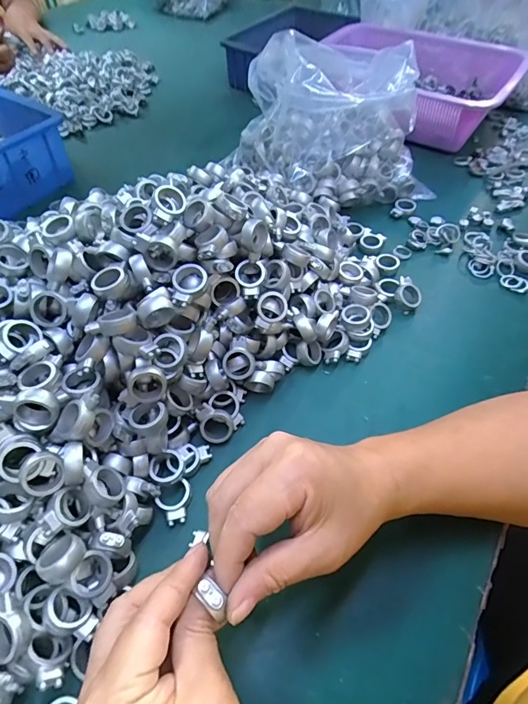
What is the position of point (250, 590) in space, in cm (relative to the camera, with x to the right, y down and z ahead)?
(-0.6, 11.6, 20.3)

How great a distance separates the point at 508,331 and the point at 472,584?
9.25 inches

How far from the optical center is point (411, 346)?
0.392m

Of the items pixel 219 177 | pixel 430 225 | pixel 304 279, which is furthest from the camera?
pixel 430 225

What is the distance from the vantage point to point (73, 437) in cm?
26.3

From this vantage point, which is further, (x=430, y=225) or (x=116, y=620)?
(x=430, y=225)

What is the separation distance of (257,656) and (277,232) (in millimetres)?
316

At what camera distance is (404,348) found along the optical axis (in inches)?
15.40

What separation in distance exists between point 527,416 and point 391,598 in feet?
0.494

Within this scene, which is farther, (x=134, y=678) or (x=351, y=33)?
(x=351, y=33)

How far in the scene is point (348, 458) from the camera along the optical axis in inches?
9.28

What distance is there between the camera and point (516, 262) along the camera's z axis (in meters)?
0.443

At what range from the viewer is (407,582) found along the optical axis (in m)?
0.280

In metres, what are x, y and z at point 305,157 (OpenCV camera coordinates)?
(0.050, -0.234, 0.499)

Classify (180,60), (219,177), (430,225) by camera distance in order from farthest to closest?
(180,60) → (430,225) → (219,177)

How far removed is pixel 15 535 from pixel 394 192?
1.686 ft

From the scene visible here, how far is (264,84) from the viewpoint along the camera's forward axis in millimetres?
440

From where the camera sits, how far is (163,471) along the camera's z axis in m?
0.316

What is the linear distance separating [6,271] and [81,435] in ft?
0.503

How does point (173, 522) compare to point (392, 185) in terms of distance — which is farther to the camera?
point (392, 185)

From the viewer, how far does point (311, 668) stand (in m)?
0.249

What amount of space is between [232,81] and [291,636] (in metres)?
0.821

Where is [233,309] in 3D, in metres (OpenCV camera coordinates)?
(-0.025, -0.035, 0.347)
